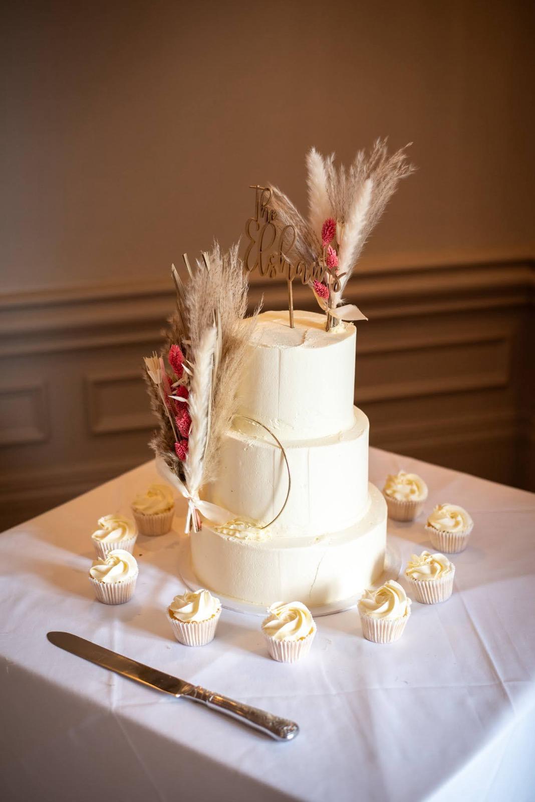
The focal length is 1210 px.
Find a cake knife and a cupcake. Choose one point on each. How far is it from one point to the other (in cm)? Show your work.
Cake knife: pixel (174, 685), depth ≈ 131.4 cm
Cupcake: pixel (288, 631), depth ≈ 135.3 cm
Offset in the image plane ≈ 13.5 cm
Depth offset = 135.3 − 131.4 = 3.9 cm
Straight-line distance = √(offset in the image plane² + depth offset²) = √(13.5² + 3.9²) = 14.1 cm
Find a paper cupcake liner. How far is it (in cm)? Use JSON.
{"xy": [195, 630], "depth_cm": 138.1}
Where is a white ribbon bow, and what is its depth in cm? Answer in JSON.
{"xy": [193, 499], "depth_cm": 146.0}
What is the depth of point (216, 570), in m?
1.491
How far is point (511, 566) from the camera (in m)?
1.547
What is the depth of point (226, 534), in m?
1.461
